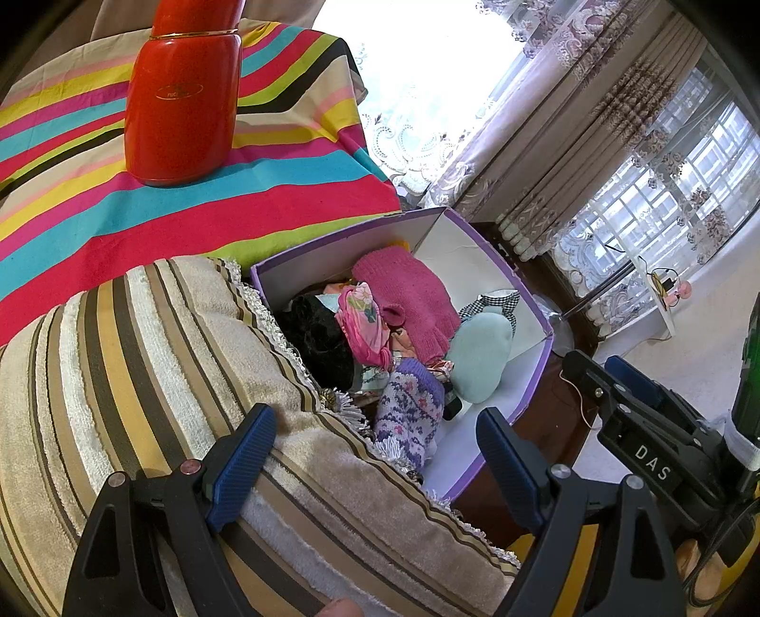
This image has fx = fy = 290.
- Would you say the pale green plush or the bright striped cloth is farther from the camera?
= pale green plush
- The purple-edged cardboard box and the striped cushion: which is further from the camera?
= purple-edged cardboard box
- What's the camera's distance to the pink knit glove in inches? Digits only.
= 12.3
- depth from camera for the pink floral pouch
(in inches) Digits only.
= 8.8
